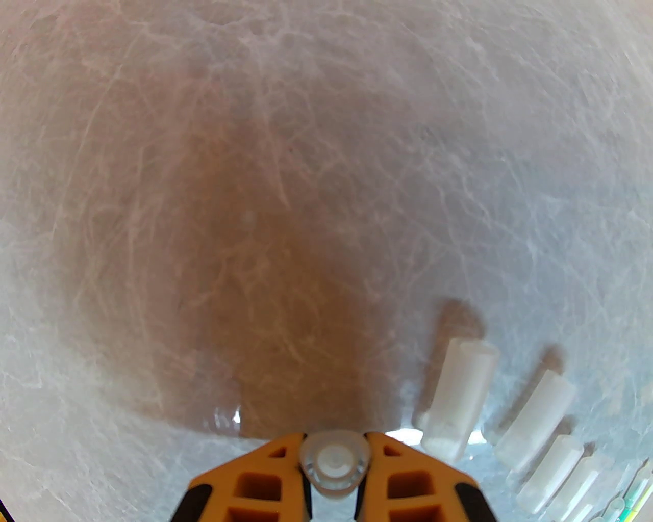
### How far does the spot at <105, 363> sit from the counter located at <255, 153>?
8.1 cm

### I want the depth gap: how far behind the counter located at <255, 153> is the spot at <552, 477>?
2.0 cm

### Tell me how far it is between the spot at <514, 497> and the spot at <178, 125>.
19.2 cm

